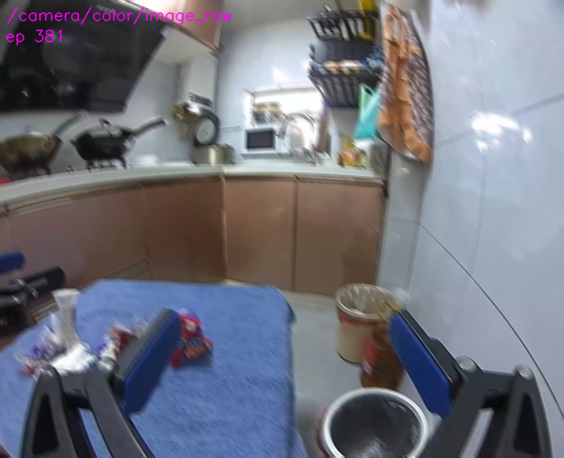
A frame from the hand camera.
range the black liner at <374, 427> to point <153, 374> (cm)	70.7
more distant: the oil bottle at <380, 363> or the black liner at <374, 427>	oil bottle
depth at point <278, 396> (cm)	29.6
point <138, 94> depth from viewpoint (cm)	126.8
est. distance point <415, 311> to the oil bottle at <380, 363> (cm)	23.3
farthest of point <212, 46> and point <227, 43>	point <227, 43>
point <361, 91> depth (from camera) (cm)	99.5
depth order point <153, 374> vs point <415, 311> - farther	point <415, 311>
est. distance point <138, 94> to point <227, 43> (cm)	108.4
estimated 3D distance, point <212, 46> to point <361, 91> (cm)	106.8
